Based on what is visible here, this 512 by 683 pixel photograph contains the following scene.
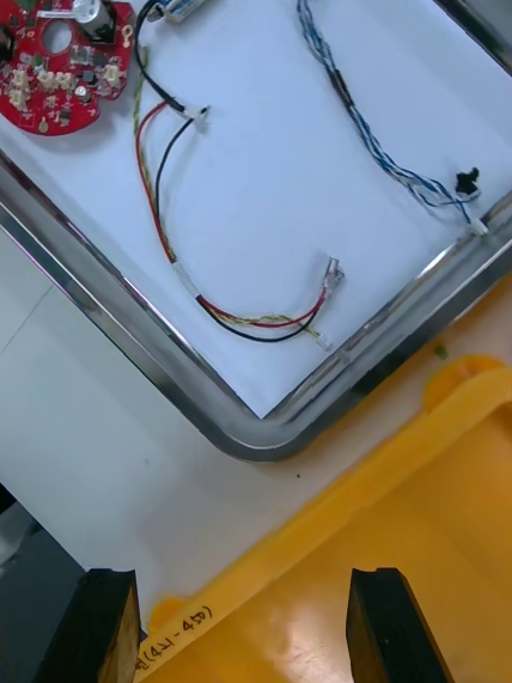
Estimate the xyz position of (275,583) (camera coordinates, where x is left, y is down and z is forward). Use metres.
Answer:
(-0.013, 0.157, 0.301)

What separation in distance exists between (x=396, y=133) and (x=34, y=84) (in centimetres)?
20.0

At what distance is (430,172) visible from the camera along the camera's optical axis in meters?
0.243

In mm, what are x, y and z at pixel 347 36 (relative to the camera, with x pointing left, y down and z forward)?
(-46, -153, 240)

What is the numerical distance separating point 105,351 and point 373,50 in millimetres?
225

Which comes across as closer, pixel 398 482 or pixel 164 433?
pixel 398 482

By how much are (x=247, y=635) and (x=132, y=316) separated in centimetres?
22.7

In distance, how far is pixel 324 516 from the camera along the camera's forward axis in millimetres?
217

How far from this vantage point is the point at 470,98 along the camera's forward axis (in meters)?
0.234

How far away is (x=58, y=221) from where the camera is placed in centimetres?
27.9

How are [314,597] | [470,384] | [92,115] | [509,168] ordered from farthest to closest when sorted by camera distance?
[314,597]
[92,115]
[509,168]
[470,384]

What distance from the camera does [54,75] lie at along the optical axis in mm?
258

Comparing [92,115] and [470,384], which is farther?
[92,115]

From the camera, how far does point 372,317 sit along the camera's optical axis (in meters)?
0.260

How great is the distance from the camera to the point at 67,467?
323mm

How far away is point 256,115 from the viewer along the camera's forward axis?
0.255 metres

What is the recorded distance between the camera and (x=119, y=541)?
0.326 meters

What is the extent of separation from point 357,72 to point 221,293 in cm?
13.4

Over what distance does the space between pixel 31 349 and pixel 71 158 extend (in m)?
0.125

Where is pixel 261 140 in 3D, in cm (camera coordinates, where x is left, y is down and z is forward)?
(-0.3, -10.8, 25.6)

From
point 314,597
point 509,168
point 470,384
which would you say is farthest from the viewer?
point 314,597

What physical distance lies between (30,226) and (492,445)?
0.286m

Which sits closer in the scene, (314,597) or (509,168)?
(509,168)
